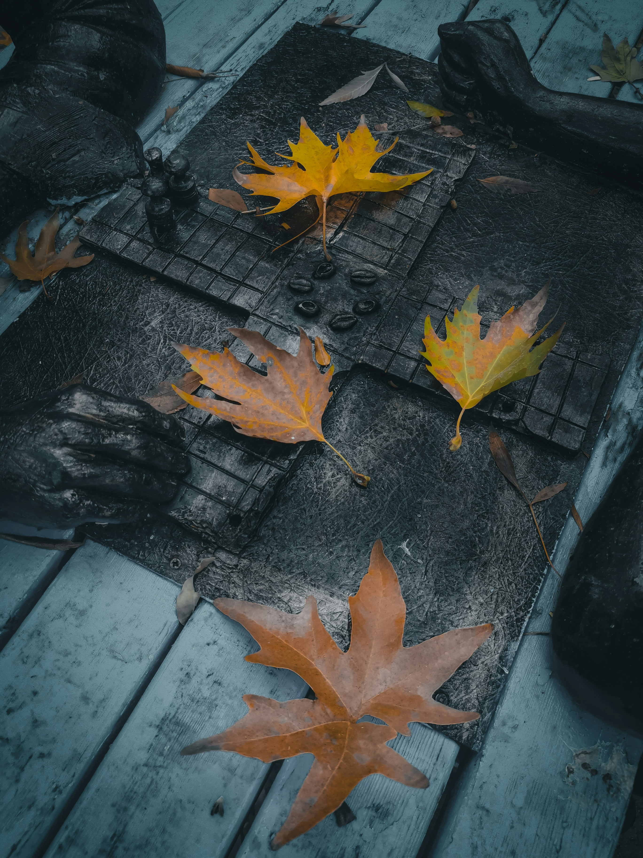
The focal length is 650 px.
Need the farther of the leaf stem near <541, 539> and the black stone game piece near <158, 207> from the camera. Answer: the black stone game piece
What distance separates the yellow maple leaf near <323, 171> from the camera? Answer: 542 mm
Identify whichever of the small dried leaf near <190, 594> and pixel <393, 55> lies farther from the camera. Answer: pixel <393, 55>
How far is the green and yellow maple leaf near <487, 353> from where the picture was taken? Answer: 487 mm
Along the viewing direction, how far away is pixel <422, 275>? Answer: 572 mm
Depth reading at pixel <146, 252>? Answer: 574 mm
